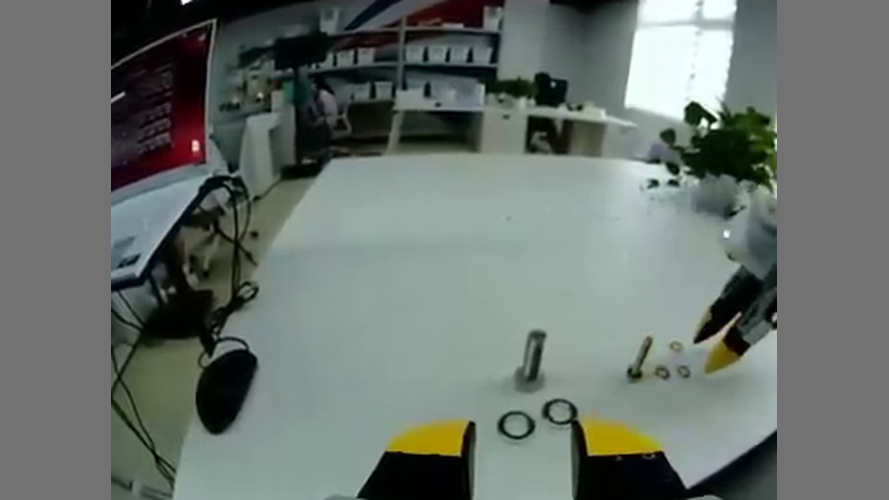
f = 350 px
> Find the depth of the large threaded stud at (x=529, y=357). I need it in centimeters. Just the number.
31.9
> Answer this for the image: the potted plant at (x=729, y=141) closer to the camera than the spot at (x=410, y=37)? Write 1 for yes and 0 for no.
1
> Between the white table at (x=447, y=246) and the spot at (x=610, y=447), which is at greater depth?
white table at (x=447, y=246)
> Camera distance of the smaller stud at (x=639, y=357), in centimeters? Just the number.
31.3
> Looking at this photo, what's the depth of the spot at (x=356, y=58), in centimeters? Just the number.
472.3
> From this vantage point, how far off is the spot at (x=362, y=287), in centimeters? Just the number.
50.2
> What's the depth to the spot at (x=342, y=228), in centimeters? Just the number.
67.9
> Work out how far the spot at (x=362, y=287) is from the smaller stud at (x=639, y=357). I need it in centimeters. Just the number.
38.2
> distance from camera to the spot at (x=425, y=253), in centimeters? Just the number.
58.7
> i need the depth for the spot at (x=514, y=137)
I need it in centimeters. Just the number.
301.8
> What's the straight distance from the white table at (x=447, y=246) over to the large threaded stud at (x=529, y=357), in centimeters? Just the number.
31.6
